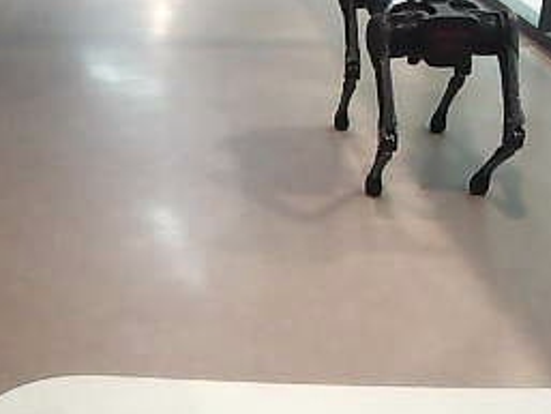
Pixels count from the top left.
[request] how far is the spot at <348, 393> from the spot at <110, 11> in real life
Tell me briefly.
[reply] 3.31 m
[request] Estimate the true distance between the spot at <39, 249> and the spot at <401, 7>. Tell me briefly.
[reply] Approximately 0.91 m.
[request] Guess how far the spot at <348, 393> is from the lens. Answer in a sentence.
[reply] I'd say 0.41 m.
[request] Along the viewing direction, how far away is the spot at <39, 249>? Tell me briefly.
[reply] Estimated at 1.96 m.
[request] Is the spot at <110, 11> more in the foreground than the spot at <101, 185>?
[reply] No
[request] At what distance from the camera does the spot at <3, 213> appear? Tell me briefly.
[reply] Around 2.09 m.
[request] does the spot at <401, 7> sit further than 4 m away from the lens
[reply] No
